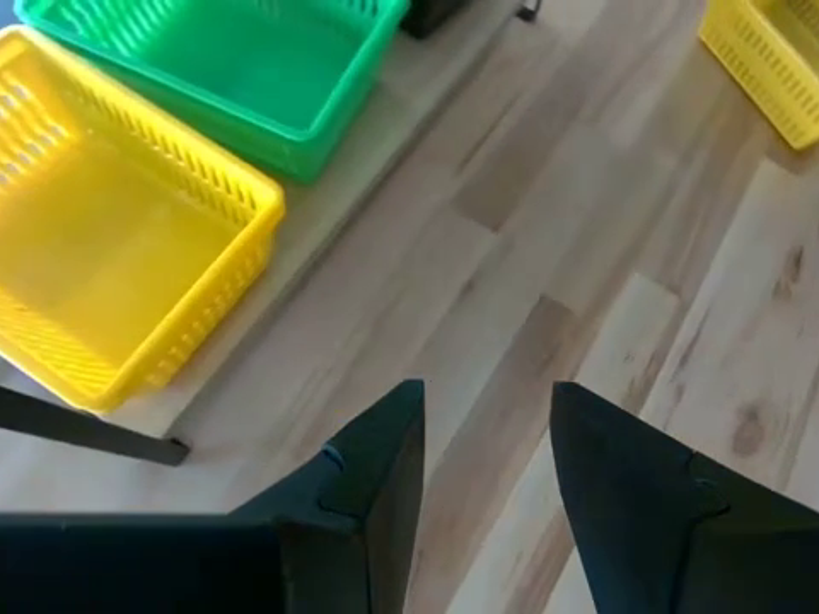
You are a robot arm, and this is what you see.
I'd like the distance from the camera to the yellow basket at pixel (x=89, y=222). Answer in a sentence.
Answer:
Measured from the camera, the yellow basket at pixel (x=89, y=222) is 11.0 inches away.
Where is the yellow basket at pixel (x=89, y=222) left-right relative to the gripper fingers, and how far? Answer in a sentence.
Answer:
The off-center distance of the yellow basket at pixel (x=89, y=222) from the gripper centerline is 7.6 inches left.
